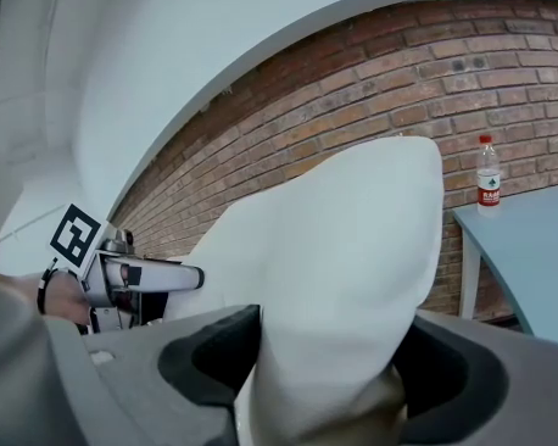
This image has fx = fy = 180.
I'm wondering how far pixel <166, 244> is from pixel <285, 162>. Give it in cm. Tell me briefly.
approx 137.4 cm

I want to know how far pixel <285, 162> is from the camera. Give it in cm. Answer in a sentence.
The camera is 67.8 cm from pixel <285, 162>.

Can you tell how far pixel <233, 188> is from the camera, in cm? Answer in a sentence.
Pixel <233, 188> sits about 86.5 cm away.

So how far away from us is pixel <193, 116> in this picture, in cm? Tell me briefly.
Estimated at 81.2 cm.

